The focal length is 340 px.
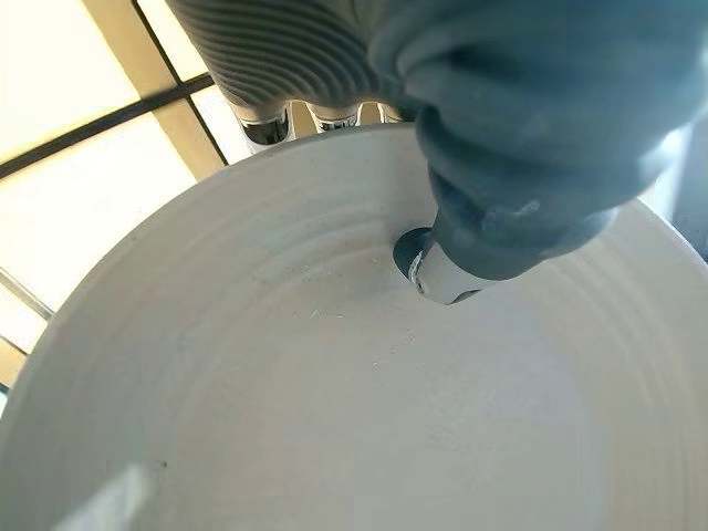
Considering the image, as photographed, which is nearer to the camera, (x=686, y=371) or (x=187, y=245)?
(x=187, y=245)

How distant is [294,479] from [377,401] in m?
0.03

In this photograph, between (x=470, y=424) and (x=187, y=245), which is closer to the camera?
(x=187, y=245)

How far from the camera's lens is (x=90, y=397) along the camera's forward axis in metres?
0.07

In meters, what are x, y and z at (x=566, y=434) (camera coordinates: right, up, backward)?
(0.069, -0.050, -0.116)

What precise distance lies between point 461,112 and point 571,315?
0.10m

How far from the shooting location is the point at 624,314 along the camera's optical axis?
11.0 cm

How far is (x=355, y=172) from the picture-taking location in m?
0.09

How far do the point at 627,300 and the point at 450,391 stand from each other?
0.204 ft

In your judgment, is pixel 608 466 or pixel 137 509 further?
pixel 608 466

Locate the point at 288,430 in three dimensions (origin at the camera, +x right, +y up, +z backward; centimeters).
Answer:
(-2.2, -4.4, -10.4)

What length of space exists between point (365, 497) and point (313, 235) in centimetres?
7.9

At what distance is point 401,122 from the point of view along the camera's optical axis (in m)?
0.09

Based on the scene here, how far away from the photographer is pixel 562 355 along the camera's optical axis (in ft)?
0.39

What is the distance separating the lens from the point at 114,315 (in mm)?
70

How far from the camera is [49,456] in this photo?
64mm

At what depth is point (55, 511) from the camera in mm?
64

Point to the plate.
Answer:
[332,387]
